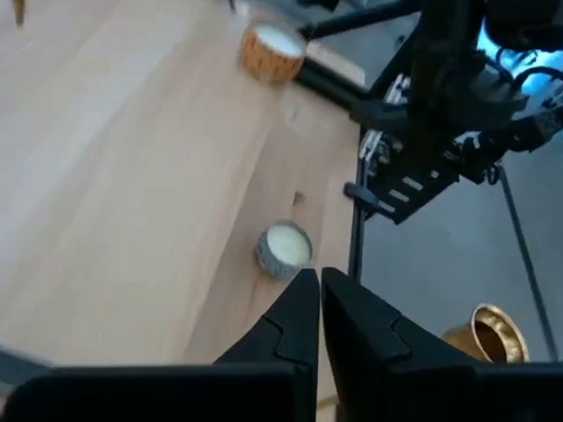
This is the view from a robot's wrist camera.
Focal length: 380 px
**Please give distance of the spot at pixel [279, 246] from the spot at pixel [138, 240].
1. 13.0 inches
2. 20.2 inches
3. 8.4 inches**
3

**5.4 inches — is the spot at pixel [29, 97] closer than that to the camera?
1. Yes
2. No**
2

**What's the depth to the spot at pixel [153, 144]?
1. 18.1 inches
2. 10.5 inches**
2

**Can you tell if the spot at pixel [409, 256] is closer to the camera than the spot at pixel [556, 152]?
1. Yes
2. No**
1

